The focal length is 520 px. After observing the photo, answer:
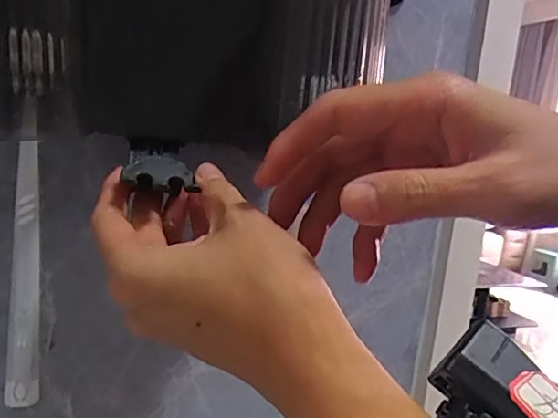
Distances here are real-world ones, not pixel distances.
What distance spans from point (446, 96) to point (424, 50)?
10.25 inches

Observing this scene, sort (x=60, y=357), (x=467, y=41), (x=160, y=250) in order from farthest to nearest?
1. (x=467, y=41)
2. (x=60, y=357)
3. (x=160, y=250)

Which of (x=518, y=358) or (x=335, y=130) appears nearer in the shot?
(x=518, y=358)

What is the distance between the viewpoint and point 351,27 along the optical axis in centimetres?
30.8

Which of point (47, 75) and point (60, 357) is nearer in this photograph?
point (47, 75)

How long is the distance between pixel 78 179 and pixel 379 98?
0.727 ft

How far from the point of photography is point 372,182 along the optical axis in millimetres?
201

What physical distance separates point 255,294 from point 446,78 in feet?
0.363

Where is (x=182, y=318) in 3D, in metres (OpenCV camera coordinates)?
(-0.038, 0.043, 0.200)

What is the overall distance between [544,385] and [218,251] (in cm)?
13.0

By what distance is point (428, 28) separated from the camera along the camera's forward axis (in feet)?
1.432

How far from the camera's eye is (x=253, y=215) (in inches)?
8.61

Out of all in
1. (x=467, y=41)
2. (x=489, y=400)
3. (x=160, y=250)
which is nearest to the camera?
(x=489, y=400)

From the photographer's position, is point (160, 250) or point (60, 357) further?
point (60, 357)

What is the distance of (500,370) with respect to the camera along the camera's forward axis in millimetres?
191

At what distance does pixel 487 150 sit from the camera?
201 millimetres

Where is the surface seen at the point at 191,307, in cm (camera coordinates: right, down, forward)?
(-3.4, 3.8, 19.7)

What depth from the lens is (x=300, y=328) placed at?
185 millimetres

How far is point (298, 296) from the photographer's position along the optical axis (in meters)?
0.192

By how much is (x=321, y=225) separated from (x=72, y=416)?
264mm

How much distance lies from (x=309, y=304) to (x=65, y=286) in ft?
0.773

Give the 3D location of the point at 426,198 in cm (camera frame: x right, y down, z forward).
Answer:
(5.4, -0.4, 19.3)

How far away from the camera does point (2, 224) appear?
1.101 feet
